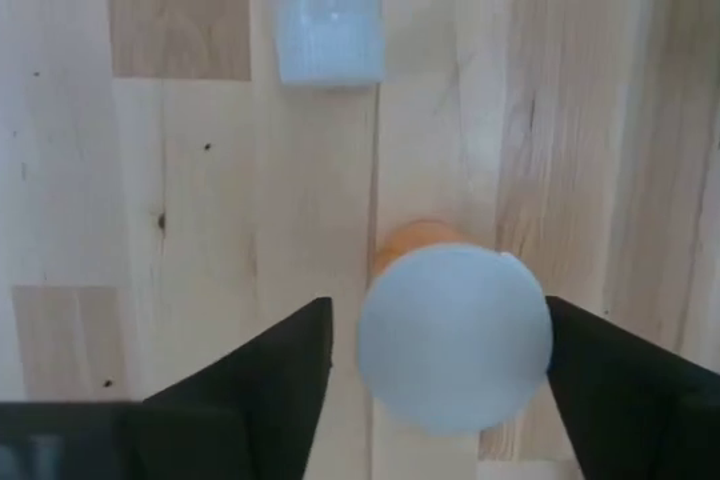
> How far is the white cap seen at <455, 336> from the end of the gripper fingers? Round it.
2 centimetres
